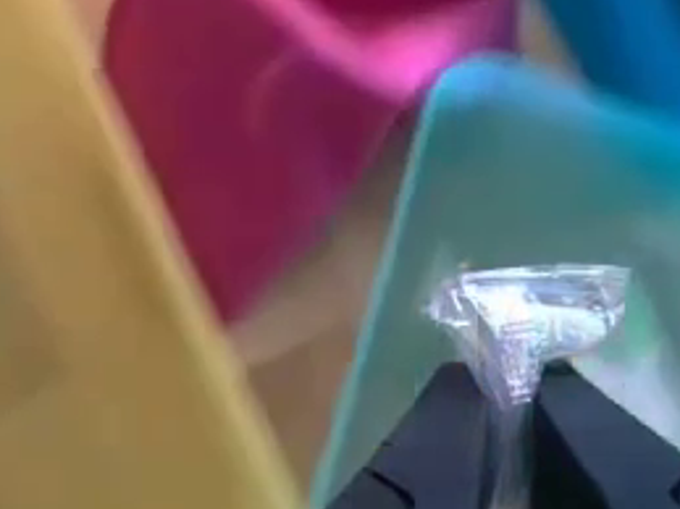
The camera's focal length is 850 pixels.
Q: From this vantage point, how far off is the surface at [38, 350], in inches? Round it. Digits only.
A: 10
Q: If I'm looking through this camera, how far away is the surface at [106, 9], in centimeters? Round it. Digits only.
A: 29
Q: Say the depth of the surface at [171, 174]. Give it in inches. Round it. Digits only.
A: 10
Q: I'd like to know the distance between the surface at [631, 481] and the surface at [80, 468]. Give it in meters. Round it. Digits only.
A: 0.21
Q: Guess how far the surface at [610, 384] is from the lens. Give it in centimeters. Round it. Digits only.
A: 26
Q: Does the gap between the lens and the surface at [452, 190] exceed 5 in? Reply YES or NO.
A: YES
